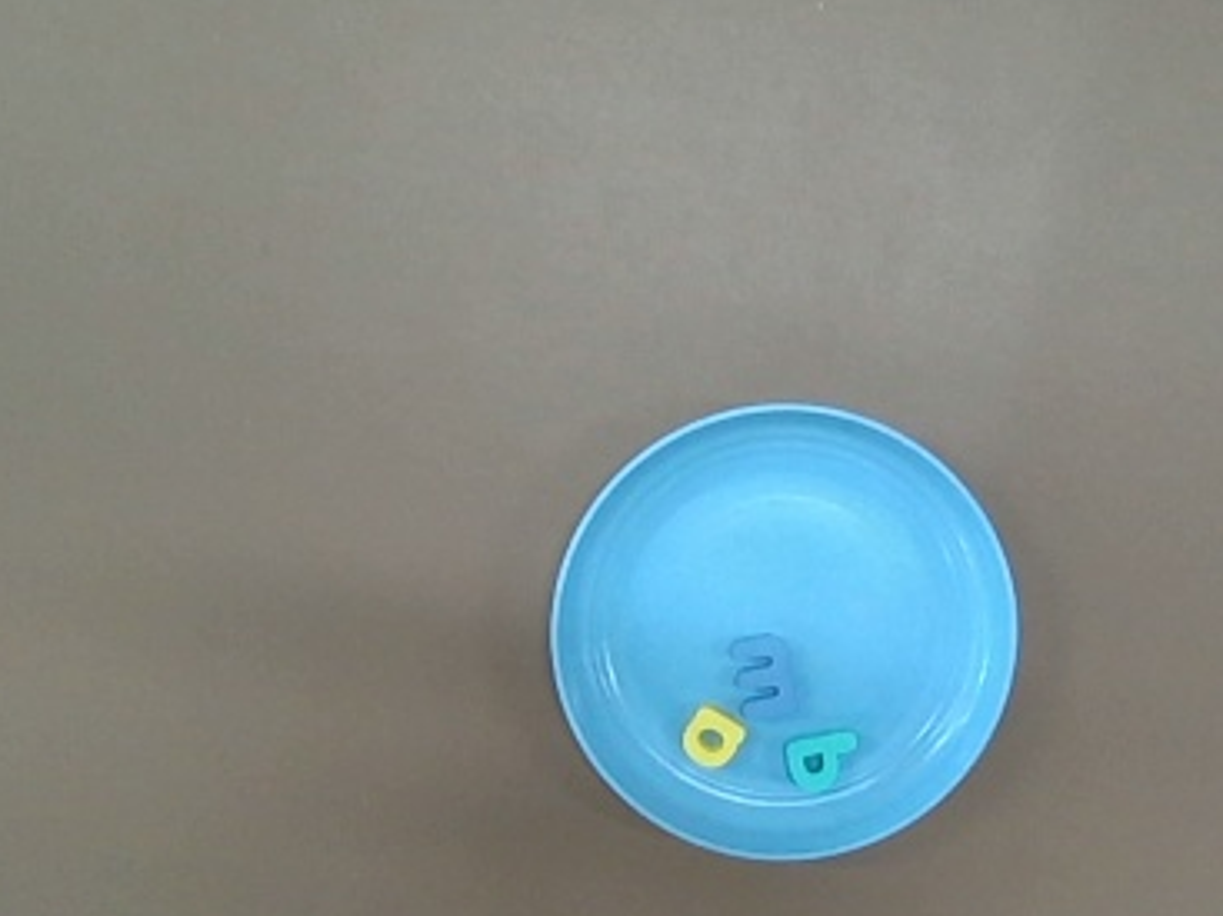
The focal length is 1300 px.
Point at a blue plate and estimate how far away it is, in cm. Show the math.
Location: (781, 631)
Edge pixels: (551, 631), (1014, 631)
Span in pixels = 1014 - 551 = 463 px
Physical span ≈ 19.7 cm
Distance from the camera = focal length × physical span / span in pixels = 1300 × 19.7 / 463 = 55.3 cm
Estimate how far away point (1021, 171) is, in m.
0.541
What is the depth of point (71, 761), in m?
0.581
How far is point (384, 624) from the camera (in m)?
0.571
